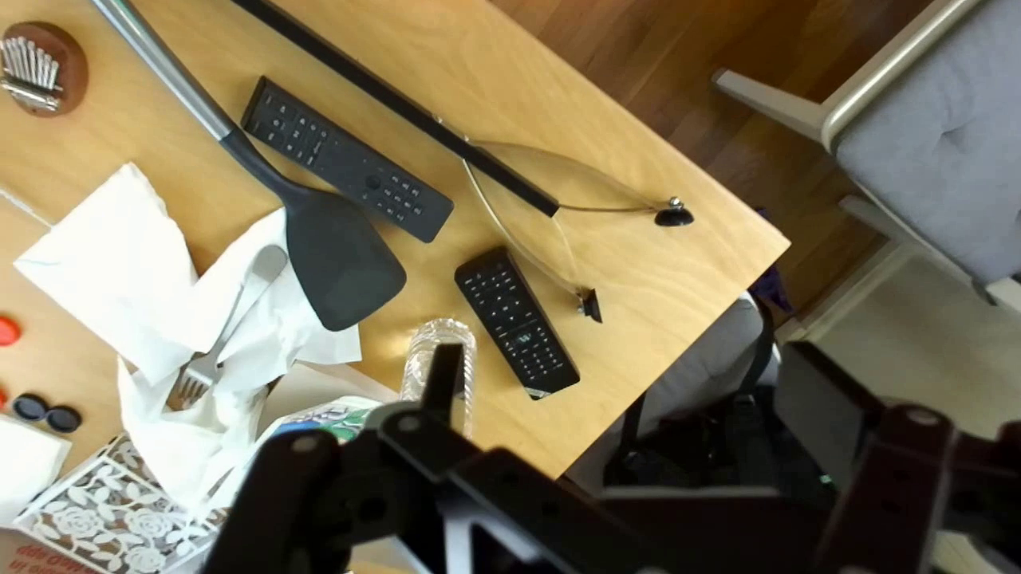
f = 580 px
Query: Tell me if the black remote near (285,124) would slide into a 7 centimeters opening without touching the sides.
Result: Yes.
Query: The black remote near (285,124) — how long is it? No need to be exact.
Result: 18 centimeters.
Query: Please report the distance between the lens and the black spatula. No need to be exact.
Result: 51 centimeters.
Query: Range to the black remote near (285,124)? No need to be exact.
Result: 46 centimeters.
